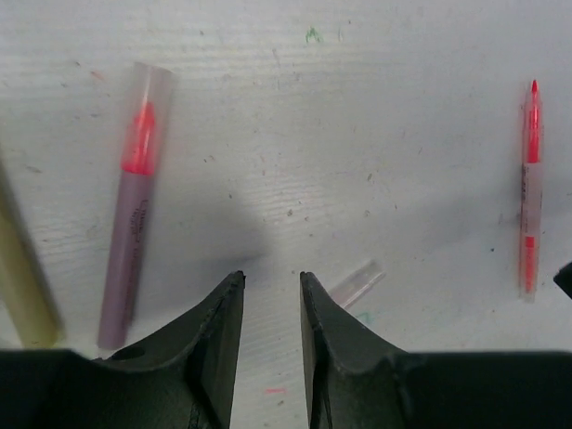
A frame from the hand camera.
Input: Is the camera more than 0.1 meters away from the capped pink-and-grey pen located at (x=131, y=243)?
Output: yes
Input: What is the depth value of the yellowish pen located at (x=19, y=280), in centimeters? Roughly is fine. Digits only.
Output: 13
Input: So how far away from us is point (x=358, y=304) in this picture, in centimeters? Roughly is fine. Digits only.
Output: 20
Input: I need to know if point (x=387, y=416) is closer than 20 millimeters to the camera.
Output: no
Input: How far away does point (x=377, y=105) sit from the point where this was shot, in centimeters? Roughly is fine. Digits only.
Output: 17
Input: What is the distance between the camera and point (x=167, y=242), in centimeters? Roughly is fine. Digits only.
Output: 15
